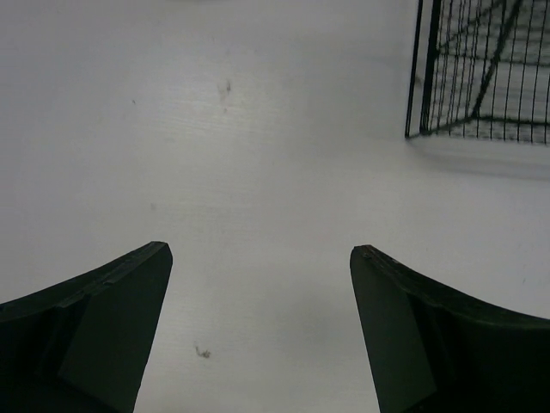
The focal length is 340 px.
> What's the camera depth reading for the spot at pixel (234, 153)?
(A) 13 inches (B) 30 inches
A
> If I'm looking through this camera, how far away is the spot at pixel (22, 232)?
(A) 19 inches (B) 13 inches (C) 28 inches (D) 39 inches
B
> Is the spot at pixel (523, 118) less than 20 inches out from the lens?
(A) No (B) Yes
B
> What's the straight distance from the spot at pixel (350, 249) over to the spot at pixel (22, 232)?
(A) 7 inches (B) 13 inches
B
